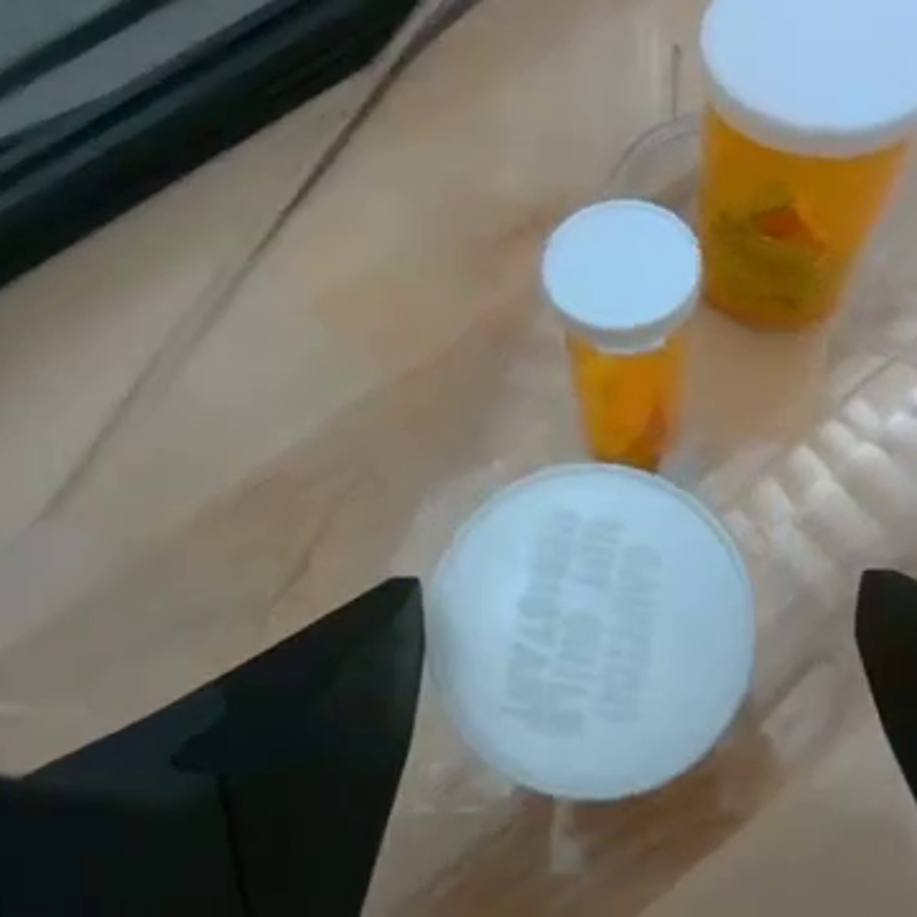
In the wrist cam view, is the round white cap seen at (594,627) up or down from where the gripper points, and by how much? down: 0.5 cm
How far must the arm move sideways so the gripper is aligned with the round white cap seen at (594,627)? left: 0.5 cm
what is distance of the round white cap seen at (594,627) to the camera about 11.6 cm
